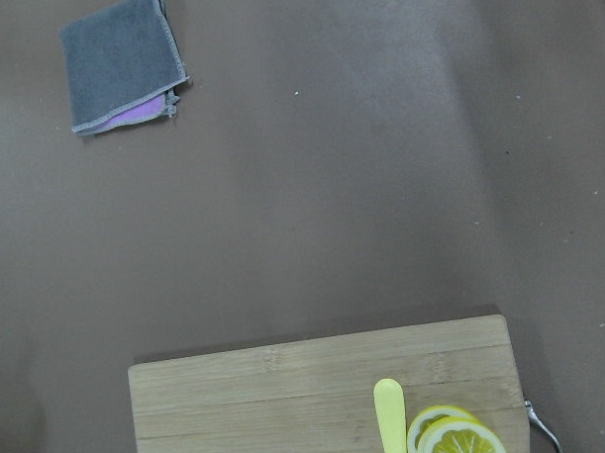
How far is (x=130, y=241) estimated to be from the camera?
45.4 centimetres

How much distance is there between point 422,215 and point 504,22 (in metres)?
0.167

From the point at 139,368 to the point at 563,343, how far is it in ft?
1.166

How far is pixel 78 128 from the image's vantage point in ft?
1.536

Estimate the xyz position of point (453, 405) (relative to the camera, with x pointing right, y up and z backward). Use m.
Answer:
(0.112, -0.132, -0.337)

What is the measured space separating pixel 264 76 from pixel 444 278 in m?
0.240

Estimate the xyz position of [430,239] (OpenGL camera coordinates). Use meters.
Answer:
(0.103, -0.011, -0.368)

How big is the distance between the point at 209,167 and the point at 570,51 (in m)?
0.316

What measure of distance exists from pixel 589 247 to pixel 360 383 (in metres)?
0.199

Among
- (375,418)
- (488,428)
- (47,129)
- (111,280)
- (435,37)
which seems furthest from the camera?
(47,129)

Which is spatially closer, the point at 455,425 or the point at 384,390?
the point at 455,425

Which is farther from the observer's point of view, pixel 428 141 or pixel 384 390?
pixel 428 141

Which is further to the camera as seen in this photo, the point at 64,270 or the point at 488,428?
the point at 64,270

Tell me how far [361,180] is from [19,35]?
0.432m

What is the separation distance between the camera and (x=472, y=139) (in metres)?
0.363

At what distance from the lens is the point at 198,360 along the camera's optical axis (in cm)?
40.5

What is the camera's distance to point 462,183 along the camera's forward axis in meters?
0.363

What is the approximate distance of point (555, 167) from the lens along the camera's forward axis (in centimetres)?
34.4

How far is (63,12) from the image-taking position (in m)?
0.500

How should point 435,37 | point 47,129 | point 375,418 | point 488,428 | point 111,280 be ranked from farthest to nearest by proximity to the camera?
point 47,129 > point 111,280 > point 435,37 > point 375,418 > point 488,428

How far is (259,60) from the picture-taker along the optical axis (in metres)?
0.425

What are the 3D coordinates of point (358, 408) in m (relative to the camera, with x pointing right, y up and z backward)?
(0.044, -0.143, -0.358)

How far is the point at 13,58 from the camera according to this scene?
51.8 centimetres
